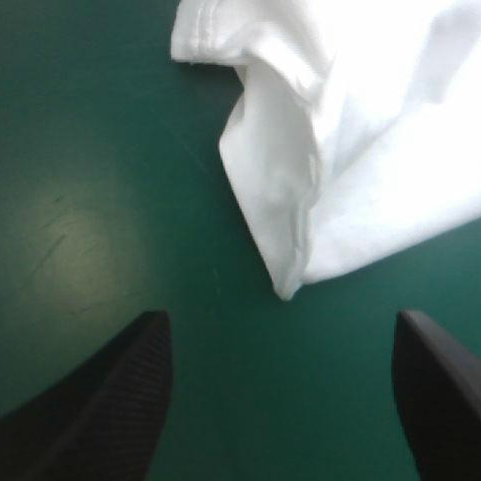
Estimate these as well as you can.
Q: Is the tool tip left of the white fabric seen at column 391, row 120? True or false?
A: True
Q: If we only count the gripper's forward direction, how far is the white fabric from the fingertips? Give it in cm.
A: 4.2 centimeters
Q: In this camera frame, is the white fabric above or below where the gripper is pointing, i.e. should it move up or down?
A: Up
